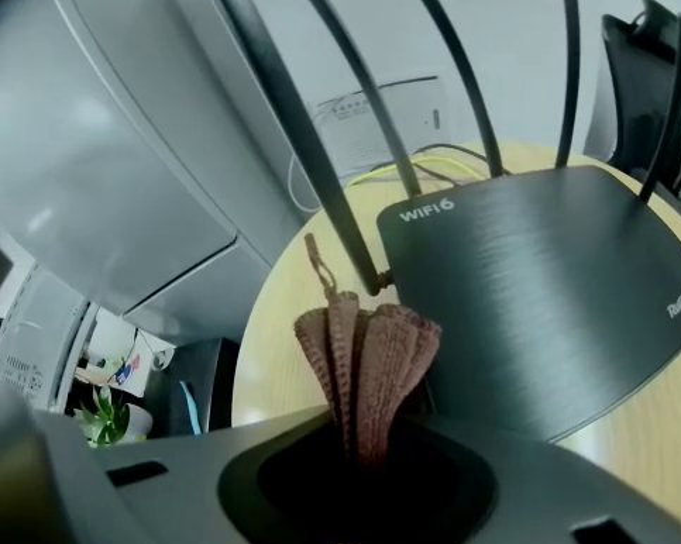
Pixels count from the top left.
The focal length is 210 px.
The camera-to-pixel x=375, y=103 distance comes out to 12.0 cm.
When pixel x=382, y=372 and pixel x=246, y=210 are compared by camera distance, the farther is pixel x=246, y=210.
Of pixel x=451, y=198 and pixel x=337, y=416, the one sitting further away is pixel x=451, y=198.
